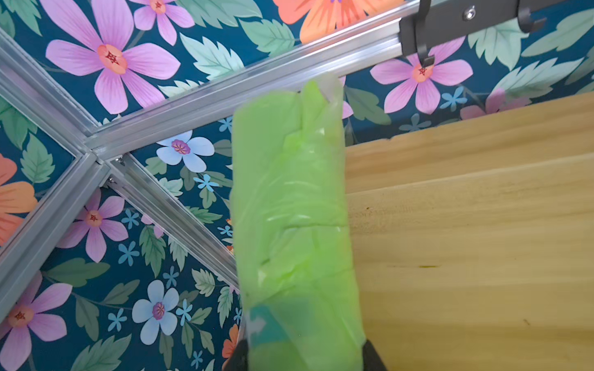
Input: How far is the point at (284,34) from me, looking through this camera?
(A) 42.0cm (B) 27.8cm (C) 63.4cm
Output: B
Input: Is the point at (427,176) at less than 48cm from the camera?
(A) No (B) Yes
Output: B
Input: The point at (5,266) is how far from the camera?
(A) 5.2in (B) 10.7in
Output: B
